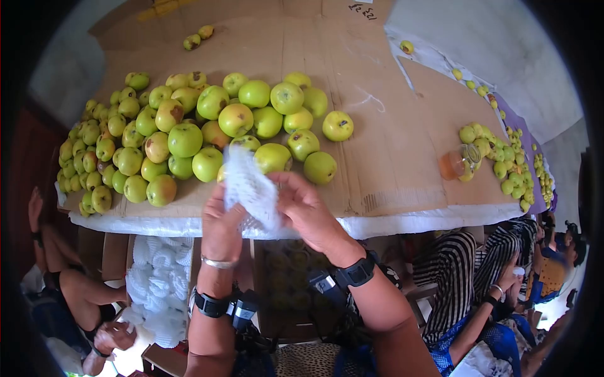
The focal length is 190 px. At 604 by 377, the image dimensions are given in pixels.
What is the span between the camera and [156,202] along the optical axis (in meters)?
0.287

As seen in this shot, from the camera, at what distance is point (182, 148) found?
10.71 inches

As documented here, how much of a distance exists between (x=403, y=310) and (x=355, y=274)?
114 millimetres

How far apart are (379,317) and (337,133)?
13.14 inches

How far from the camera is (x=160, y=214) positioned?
32.8 cm

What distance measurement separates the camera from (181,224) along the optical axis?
1.104ft

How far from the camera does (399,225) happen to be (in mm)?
366

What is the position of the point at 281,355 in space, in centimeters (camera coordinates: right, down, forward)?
(-3.5, 30.2, 26.9)

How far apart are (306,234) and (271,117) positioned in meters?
0.228

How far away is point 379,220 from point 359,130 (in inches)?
8.11

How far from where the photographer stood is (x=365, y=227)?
36.1cm

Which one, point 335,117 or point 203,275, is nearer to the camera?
point 203,275

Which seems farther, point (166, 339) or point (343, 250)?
point (166, 339)

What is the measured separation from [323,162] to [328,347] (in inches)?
13.11

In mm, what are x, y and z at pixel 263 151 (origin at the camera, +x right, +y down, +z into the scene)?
(-61, -73, 315)

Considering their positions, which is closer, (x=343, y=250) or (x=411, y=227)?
(x=343, y=250)

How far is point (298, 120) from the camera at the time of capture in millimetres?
350

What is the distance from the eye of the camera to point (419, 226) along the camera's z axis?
0.371 metres

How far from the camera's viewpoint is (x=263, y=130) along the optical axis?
0.339 meters

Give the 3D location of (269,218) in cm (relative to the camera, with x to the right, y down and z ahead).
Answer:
(-3.6, 2.7, 22.5)

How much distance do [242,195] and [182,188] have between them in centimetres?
20.5
